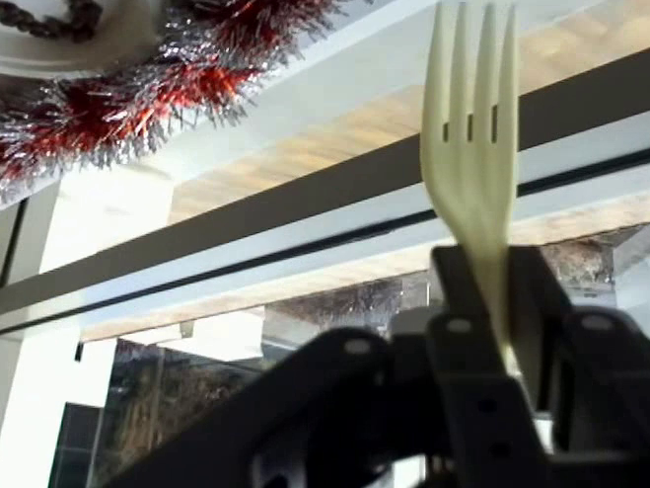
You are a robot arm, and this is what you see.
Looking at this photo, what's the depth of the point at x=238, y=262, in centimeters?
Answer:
74.7
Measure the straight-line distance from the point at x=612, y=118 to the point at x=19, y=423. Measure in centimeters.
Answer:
111.0
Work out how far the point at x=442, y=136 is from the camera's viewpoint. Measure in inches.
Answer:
6.9
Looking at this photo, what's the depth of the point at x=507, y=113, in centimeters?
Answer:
17.3
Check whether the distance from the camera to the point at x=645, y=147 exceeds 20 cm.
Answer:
yes
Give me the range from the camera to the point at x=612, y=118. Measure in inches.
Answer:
17.4
